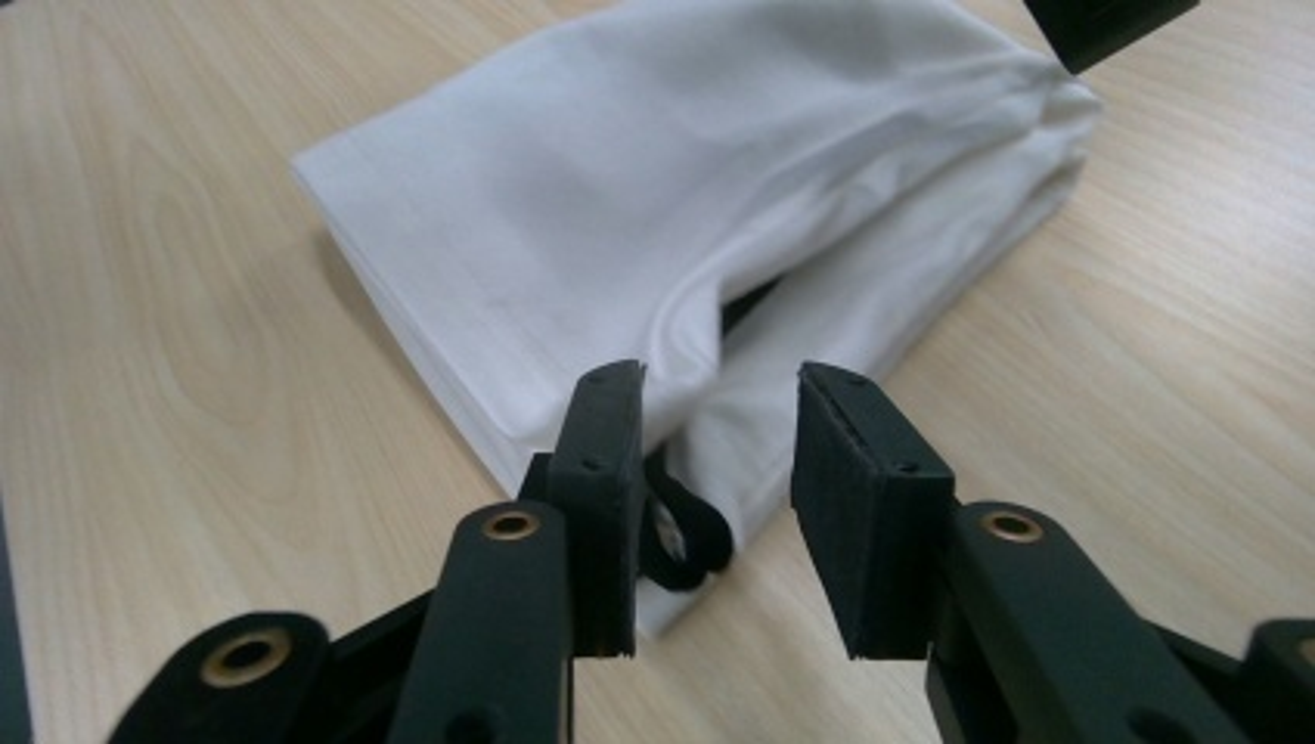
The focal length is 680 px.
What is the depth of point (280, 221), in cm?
23.0
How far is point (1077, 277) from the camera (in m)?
0.177
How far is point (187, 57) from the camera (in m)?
0.311
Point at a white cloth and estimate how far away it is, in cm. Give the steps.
Position in the image: (696, 147)
Endpoints: (438, 400), (1017, 46)
Size in the image = sqrt((1017 - 438)**2 + (400 - 46)**2) = 679 px
Real size ~ 19.1 cm
Depth = focal length * real size / size in the image = 680 * 19.1 / 679 = 19.1 cm
